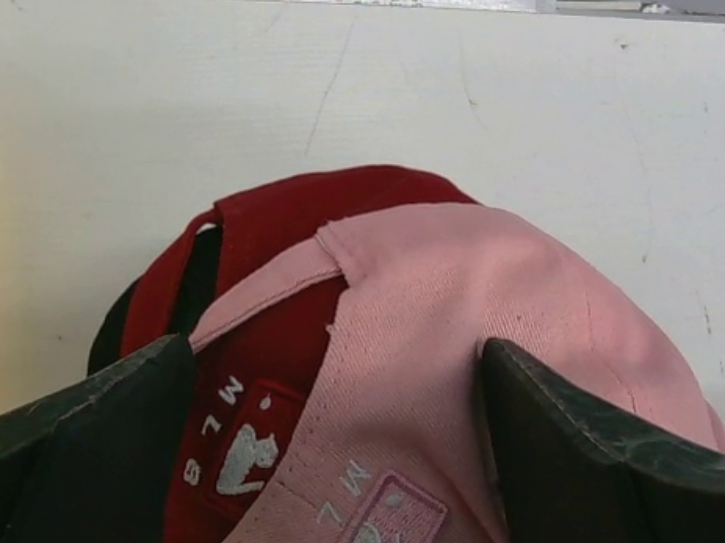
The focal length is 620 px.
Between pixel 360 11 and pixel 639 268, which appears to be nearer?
pixel 360 11

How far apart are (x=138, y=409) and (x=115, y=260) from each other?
258 mm

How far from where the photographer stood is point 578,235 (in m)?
0.430

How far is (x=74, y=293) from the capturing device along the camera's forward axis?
0.343 meters

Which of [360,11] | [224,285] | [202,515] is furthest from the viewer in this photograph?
[360,11]

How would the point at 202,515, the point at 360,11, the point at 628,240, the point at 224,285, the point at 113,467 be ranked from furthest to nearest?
the point at 628,240, the point at 360,11, the point at 224,285, the point at 202,515, the point at 113,467

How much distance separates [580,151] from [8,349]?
385mm

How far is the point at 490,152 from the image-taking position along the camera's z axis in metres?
0.418

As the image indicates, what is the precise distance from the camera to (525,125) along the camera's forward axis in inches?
16.82

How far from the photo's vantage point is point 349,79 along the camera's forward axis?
0.397 m

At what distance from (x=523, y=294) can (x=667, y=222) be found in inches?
14.10

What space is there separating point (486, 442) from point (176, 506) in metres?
0.070

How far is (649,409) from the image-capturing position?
141 mm

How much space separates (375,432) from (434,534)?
0.024 metres

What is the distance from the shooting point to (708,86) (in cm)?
47.3

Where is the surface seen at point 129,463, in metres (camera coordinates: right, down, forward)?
(-0.042, 0.035, 0.110)

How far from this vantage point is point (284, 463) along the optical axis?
0.424ft

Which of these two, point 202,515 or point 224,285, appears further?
point 224,285

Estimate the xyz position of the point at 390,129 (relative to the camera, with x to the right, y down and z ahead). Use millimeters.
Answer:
(18, -92, 401)

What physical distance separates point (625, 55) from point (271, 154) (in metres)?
0.275

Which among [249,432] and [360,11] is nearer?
[249,432]

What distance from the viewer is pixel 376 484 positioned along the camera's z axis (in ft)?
0.416

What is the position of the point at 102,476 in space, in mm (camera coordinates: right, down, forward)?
(-42, 33, 98)
